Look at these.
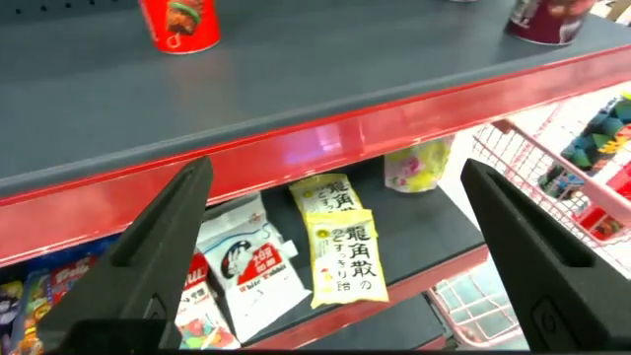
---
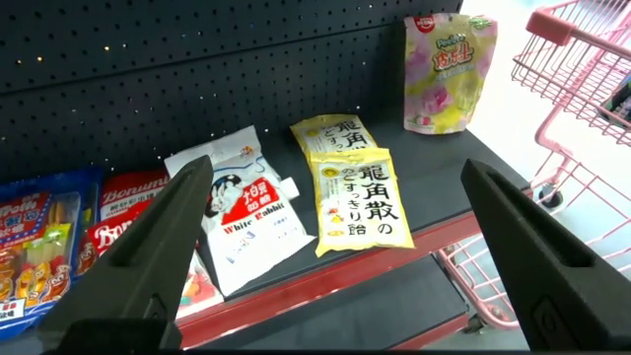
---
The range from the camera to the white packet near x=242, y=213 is 17.3 inches.
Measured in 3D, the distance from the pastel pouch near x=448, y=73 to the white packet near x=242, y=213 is 16.7 inches.
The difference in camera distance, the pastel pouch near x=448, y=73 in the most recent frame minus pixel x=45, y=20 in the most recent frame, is 7.3 inches.
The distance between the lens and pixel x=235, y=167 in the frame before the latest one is 9.1 inches.
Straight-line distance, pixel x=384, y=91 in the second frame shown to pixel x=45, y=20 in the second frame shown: 20.8 inches.
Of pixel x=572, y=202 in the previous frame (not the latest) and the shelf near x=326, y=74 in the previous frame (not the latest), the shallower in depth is the shelf near x=326, y=74 in the previous frame (not the latest).
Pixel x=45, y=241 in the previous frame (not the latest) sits 8.1 inches from the camera.
